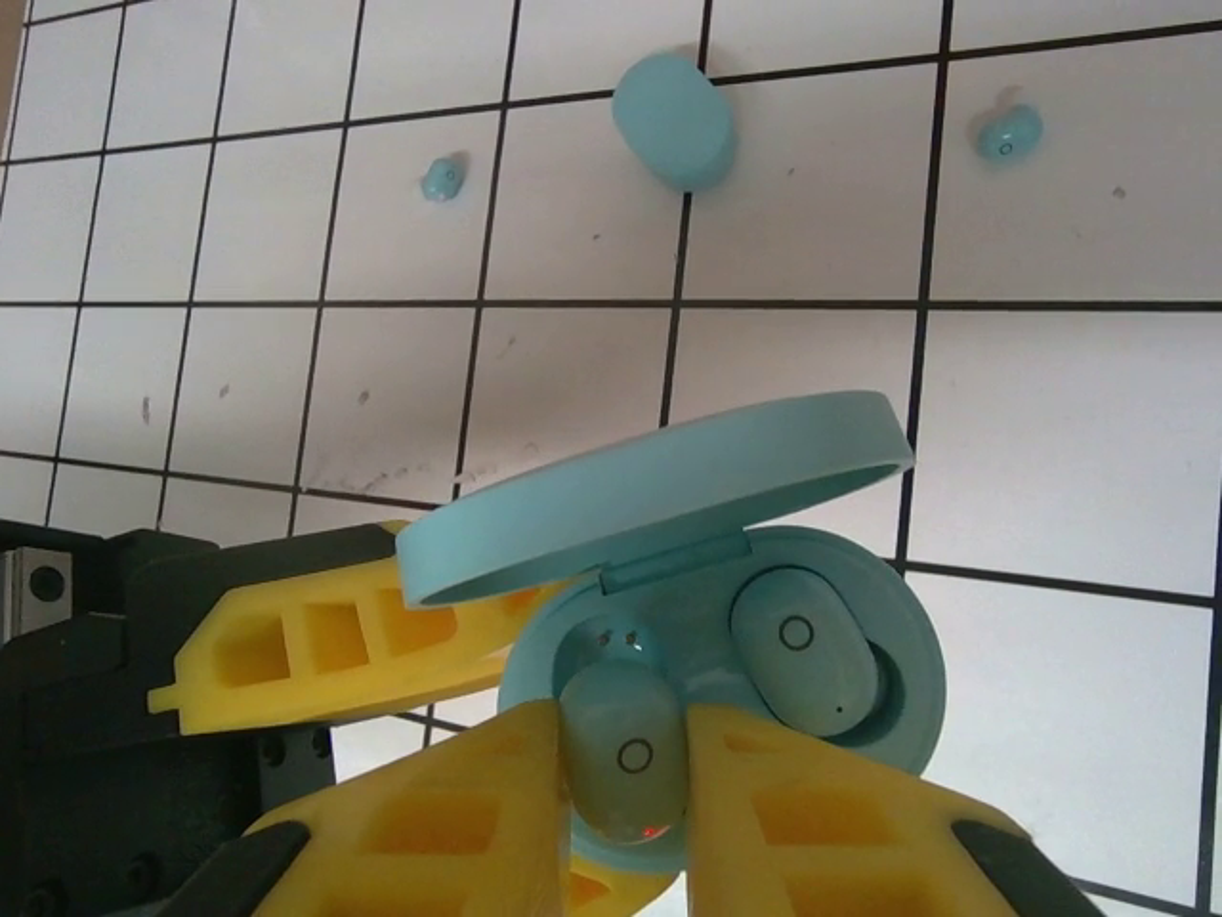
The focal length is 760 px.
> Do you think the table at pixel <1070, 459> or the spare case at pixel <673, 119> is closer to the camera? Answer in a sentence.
Of the table at pixel <1070, 459> and the spare case at pixel <673, 119>, nearest the camera position is the table.
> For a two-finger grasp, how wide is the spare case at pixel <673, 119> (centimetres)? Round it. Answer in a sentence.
The width across the spare case at pixel <673, 119> works out to 4 cm.
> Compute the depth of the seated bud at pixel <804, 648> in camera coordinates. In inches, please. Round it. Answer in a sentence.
The seated bud at pixel <804, 648> is at a depth of 4 in.
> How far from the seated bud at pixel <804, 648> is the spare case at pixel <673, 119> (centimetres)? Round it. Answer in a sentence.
The distance from the spare case at pixel <673, 119> to the seated bud at pixel <804, 648> is 27 cm.
